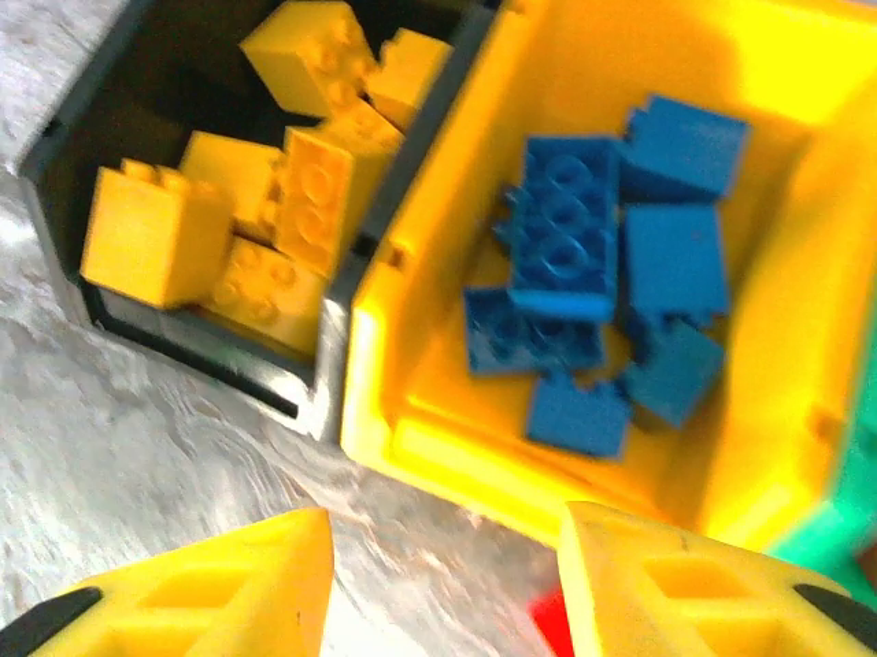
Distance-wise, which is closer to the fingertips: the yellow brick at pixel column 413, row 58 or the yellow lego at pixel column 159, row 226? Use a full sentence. Comparing distances from the fingertips to the yellow brick at pixel column 413, row 58 and to the yellow lego at pixel column 159, row 226, the shorter one belongs to the yellow lego.
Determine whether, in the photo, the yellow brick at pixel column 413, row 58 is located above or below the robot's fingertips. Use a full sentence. The yellow brick at pixel column 413, row 58 appears above the robot's fingertips in the photo.
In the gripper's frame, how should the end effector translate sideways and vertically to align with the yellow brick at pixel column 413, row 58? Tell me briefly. The gripper should go 1.1 centimeters left and 7.9 centimeters up.
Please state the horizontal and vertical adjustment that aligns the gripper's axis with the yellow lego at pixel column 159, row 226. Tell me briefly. It's 9.3 centimeters left and 2.8 centimeters up.
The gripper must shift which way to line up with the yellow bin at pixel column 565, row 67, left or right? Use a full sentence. Measured against the claw, the yellow bin at pixel column 565, row 67 lies right.
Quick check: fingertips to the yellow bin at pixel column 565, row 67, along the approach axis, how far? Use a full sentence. Measured along the approach axis, the fingertips are short of the yellow bin at pixel column 565, row 67 by 15.7 centimeters.
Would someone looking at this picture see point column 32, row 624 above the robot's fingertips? No.
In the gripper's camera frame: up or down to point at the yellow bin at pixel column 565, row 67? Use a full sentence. From the wrist cam's viewpoint, getting the tool on the yellow bin at pixel column 565, row 67 means going up.
